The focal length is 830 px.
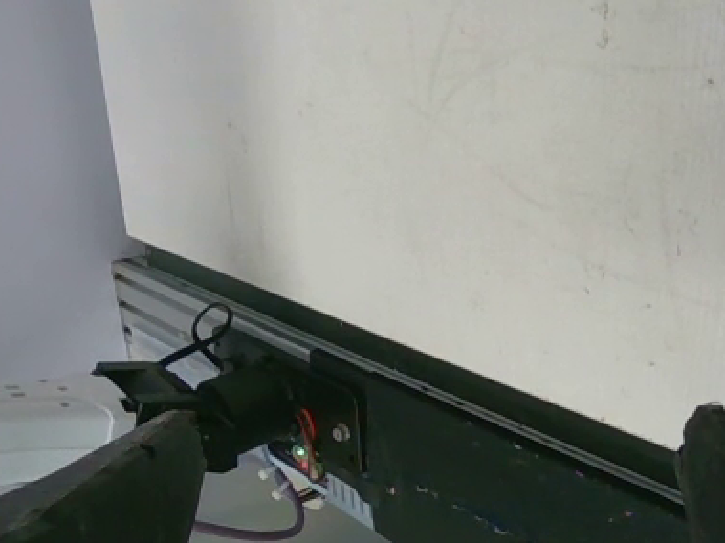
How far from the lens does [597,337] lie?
0.414 metres

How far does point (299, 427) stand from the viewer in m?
0.661

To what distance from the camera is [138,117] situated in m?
0.769

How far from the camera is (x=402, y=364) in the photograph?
56.0 cm

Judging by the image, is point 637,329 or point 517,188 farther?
point 517,188

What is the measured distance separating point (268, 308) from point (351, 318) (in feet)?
0.387

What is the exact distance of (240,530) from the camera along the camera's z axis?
80.6cm

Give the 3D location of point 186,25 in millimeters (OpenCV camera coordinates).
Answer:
(-133, -188, 666)

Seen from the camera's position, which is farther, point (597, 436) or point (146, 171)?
point (146, 171)

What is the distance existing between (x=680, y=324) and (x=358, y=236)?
239 millimetres

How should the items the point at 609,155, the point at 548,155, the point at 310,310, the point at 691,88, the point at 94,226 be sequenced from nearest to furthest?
the point at 691,88, the point at 609,155, the point at 548,155, the point at 310,310, the point at 94,226

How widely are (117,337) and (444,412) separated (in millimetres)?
508

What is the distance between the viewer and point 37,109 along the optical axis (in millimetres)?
815

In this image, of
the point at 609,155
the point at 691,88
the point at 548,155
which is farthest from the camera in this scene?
the point at 548,155

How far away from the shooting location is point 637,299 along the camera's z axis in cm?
38.9

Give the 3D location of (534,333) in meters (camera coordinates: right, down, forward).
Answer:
(0.096, 0.035, 0.448)

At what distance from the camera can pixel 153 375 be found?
2.097 ft

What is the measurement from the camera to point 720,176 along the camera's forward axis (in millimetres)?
343

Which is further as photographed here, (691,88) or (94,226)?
(94,226)

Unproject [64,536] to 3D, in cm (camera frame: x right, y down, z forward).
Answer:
(-3.5, 3.1, 9.8)

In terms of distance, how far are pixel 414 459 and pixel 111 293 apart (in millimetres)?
467

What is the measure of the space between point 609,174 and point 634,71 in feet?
0.161

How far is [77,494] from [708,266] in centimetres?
31.8
